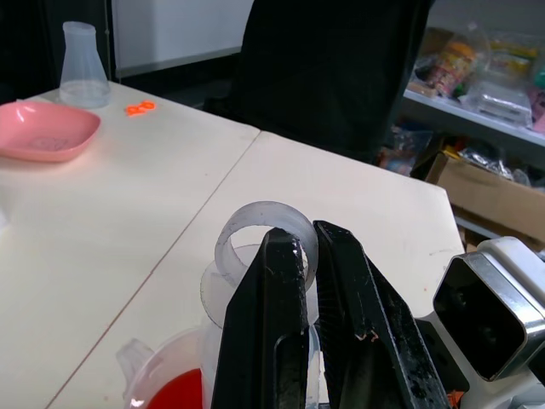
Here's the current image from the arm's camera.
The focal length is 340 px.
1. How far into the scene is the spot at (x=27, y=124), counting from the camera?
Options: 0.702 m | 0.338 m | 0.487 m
0.487 m
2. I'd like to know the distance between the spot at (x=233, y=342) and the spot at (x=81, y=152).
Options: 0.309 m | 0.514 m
0.514 m
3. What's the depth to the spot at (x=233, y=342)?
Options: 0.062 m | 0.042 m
0.062 m
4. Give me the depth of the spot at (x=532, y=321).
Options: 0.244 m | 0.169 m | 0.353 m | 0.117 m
0.117 m
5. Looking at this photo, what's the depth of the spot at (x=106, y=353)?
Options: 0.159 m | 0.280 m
0.280 m
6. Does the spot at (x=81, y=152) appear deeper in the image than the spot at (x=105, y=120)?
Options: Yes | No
No
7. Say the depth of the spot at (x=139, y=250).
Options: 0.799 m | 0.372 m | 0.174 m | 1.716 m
0.372 m
